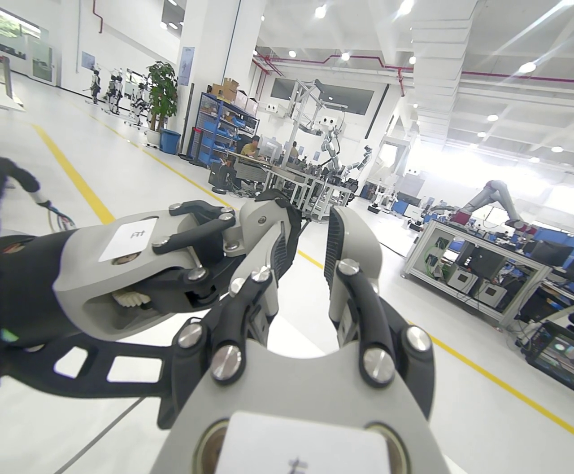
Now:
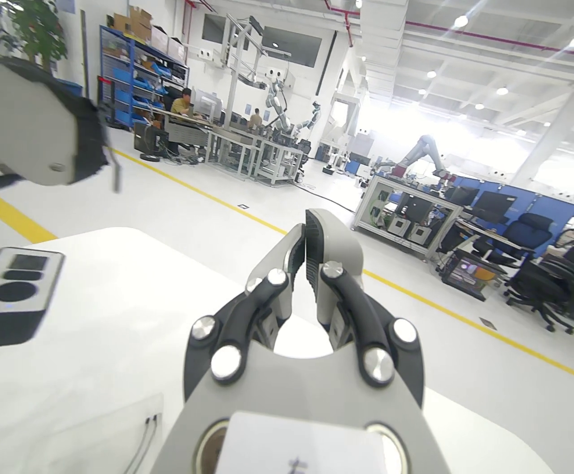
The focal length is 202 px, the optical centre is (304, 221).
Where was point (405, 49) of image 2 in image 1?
[461, 96]
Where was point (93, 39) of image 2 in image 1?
[195, 101]
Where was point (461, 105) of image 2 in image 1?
[531, 148]
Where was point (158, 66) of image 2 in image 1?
[236, 119]
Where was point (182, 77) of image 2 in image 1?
[253, 127]
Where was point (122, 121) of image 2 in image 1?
[203, 161]
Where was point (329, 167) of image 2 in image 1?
[375, 205]
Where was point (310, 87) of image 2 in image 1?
[359, 131]
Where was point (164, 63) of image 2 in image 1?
[241, 117]
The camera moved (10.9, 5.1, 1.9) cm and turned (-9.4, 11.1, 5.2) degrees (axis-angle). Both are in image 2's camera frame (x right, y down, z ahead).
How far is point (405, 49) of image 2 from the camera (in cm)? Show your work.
Match in image 1: (461, 96)
Lens distortion: small
With the camera's turn undone = (461, 96) rotated by (9.4, -11.1, -5.2) degrees = (407, 52)
Parallax in y = 52 - 49 = 3 px, too small to triangulate
Depth by eye ≈ 500.2 cm
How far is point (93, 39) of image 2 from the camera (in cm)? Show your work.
Match in image 1: (195, 101)
Lens distortion: small
With the camera's turn undone = (195, 101) rotated by (9.4, -11.1, -5.2) degrees = (101, 42)
Parallax in x = 101 - 93 = 8 px, too small to triangulate
Depth by eye ≈ 326.1 cm
